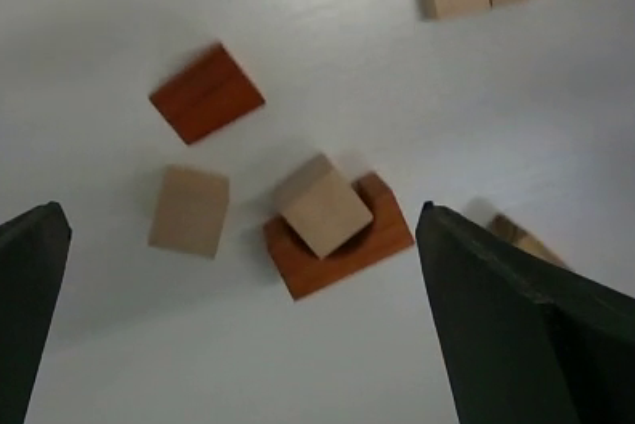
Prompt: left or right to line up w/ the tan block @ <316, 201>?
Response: Right, no doubt.

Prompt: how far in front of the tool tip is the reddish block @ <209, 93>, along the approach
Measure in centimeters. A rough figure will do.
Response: Around 10 cm to go.

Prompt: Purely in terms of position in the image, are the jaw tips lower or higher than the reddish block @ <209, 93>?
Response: The jaw tips are lower in the image.

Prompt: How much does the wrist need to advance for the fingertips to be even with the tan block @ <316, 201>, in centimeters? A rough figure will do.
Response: It's 7 cm.

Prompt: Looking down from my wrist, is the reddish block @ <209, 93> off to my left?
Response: yes

